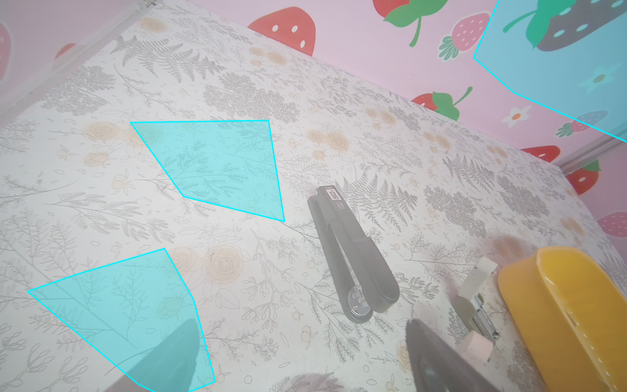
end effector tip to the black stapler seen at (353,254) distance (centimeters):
14.2
